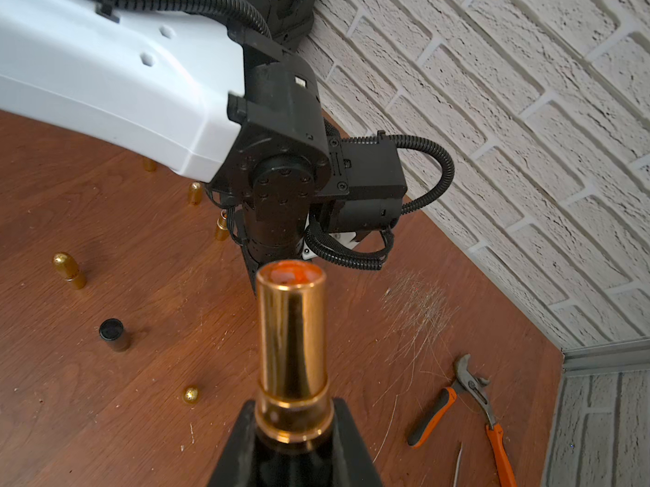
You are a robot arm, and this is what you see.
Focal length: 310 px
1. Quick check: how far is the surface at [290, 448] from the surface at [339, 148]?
About 0.19 m.
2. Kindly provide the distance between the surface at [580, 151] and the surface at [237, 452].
About 0.60 m.
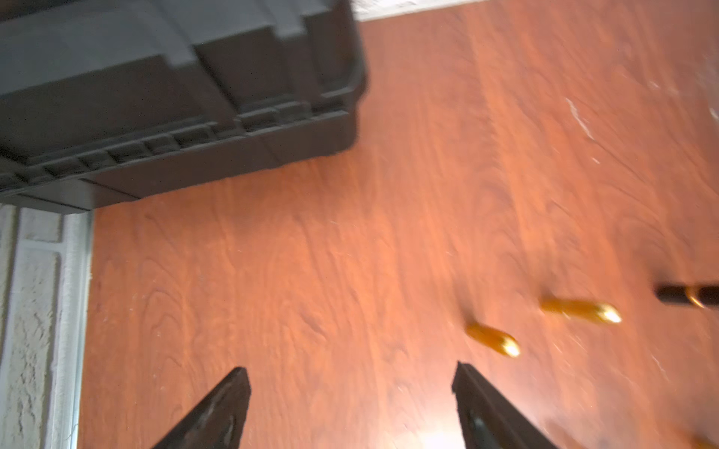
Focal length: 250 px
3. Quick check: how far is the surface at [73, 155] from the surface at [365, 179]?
About 0.26 m.
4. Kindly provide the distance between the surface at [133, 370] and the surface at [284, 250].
About 0.22 m.
